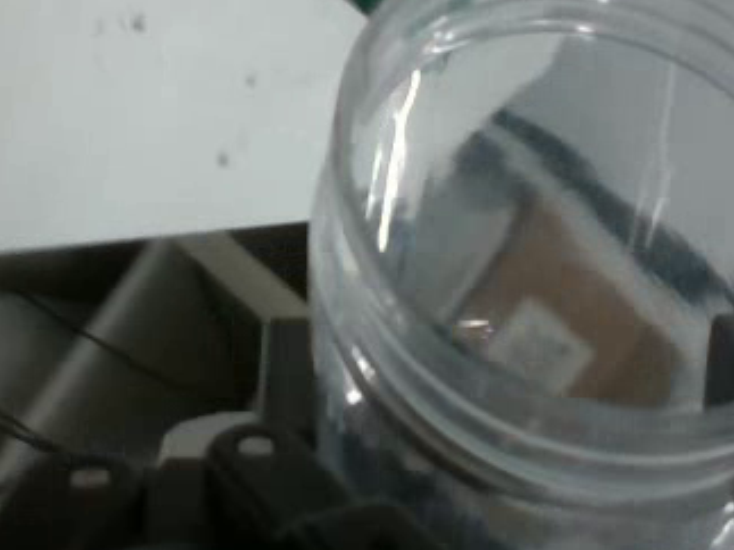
> how much deeper in the frame is the surface at column 1, row 257 than the surface at column 180, row 12
In feet, please. Round it. Just the number.
3
> What distance separates the surface at column 23, row 335 from the camera? In feet, please. Round it. Just the number.
5
> Looking at this photo, is the surface at column 228, row 103 or the surface at column 67, row 303 farther from where the picture was taken?
surface at column 67, row 303
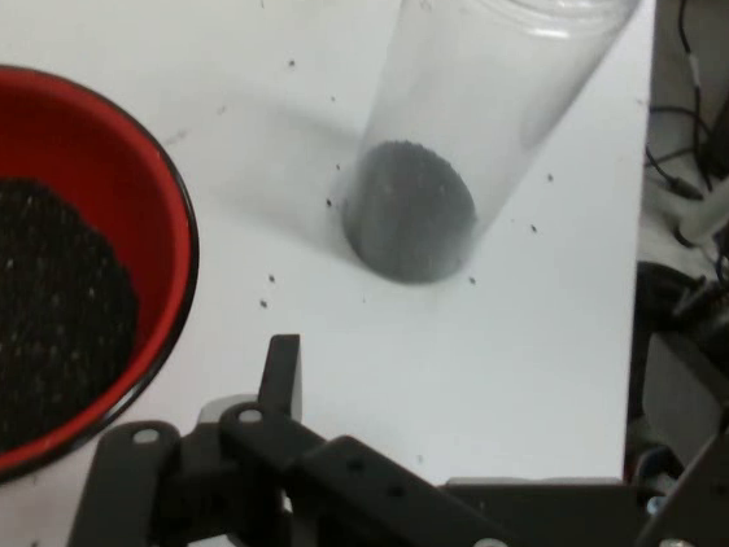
> What distance separates the bowl located at column 173, row 222 from the camera? In feet, please. Round it. Just the number.
1
> Looking at this photo, is the jar located at column 475, row 99 or the surface at column 42, row 318 farther from where the picture was taken?
surface at column 42, row 318
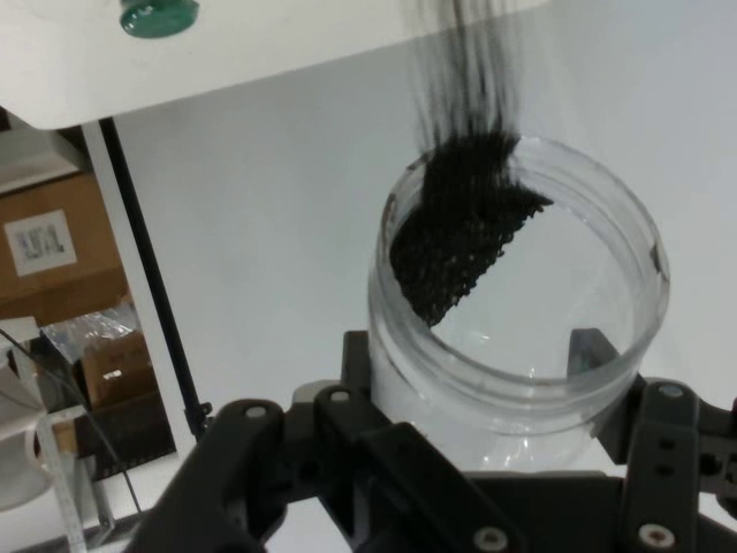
> What distance separates the surface at column 270, row 168 from the camera? In feet, please. Round it. Just the number.
3
> Looking at this photo, is the surface at column 6, row 262 or the surface at column 393, row 36 farther from where the picture was taken?
surface at column 6, row 262
